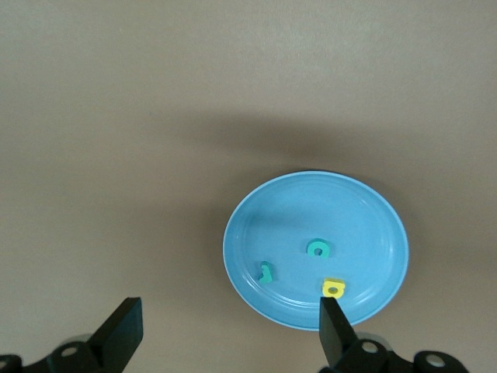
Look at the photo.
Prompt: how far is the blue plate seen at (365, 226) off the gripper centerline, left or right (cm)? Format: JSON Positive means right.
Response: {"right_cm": 13.5}

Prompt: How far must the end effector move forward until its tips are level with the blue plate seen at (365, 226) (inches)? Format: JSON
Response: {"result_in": 6.5}

